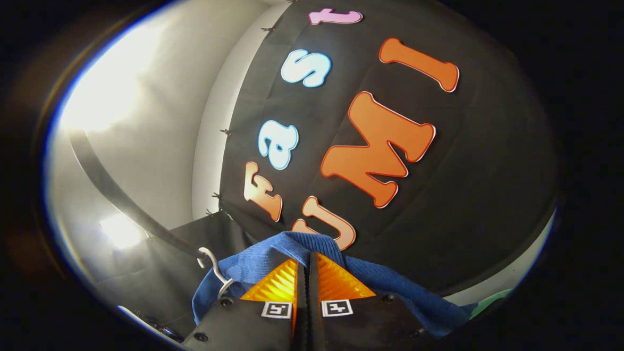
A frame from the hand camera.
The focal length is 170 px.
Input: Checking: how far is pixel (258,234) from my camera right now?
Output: 81.0cm
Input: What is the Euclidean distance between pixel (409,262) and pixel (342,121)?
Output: 76.0cm
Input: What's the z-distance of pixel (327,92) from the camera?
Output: 60.7cm
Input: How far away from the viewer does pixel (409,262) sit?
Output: 59.7cm
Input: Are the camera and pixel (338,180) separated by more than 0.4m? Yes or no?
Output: yes
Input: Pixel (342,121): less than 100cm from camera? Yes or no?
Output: yes
